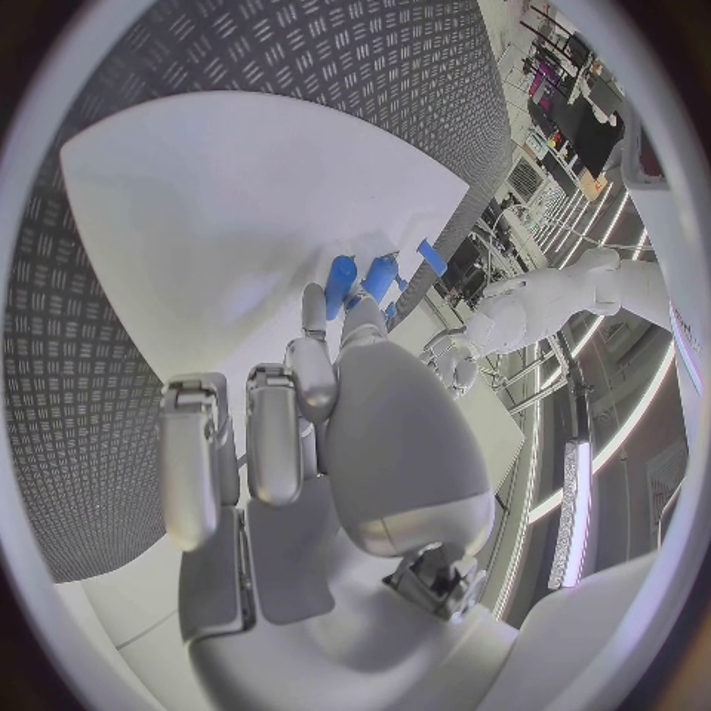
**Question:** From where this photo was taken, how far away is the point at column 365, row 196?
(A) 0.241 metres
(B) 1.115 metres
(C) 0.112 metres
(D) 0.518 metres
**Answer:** C

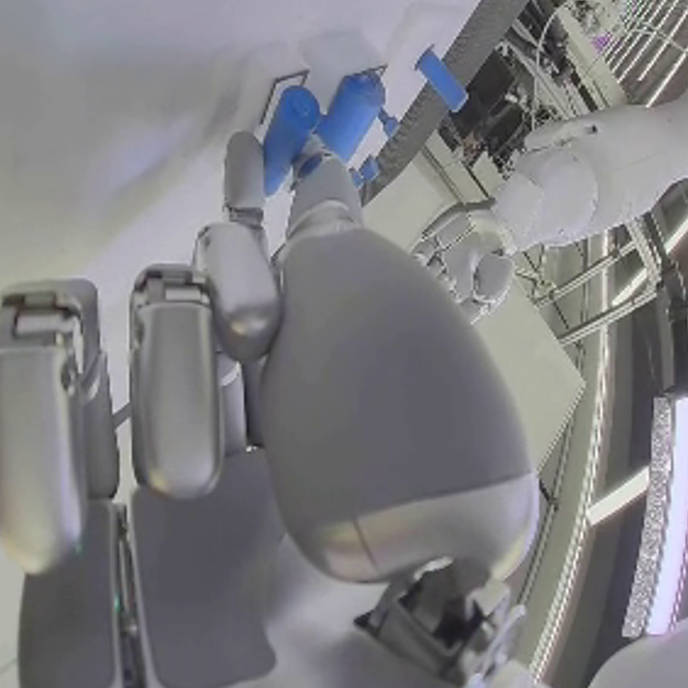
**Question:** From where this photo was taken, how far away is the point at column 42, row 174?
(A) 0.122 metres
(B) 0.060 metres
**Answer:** B

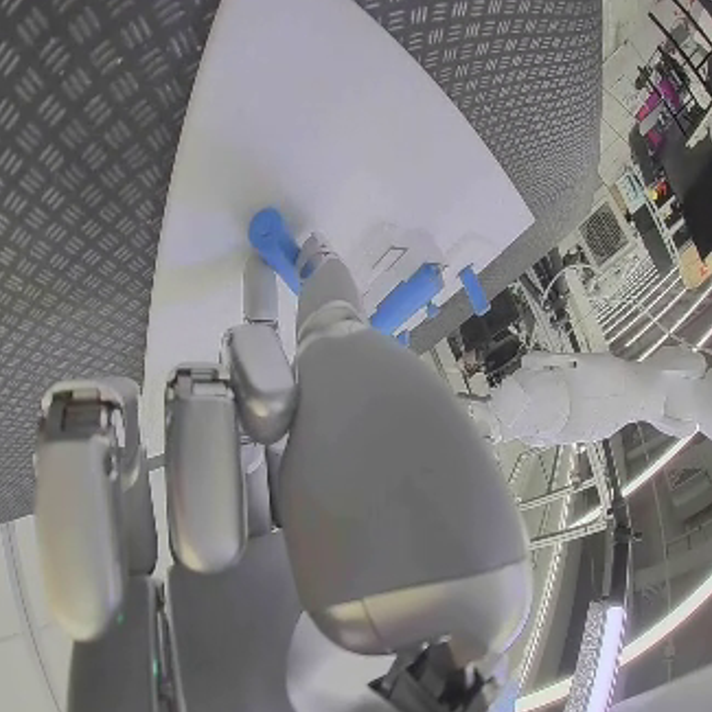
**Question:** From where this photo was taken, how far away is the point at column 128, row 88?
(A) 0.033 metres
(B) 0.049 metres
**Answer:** B

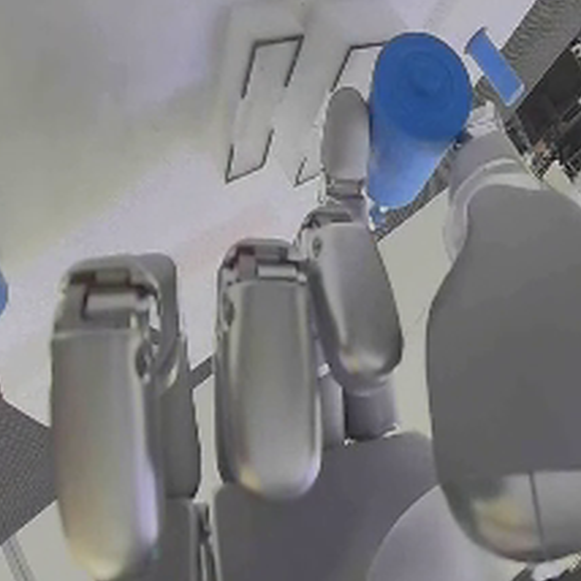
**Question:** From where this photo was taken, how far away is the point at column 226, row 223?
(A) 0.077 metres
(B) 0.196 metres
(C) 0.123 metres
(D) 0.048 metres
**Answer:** B

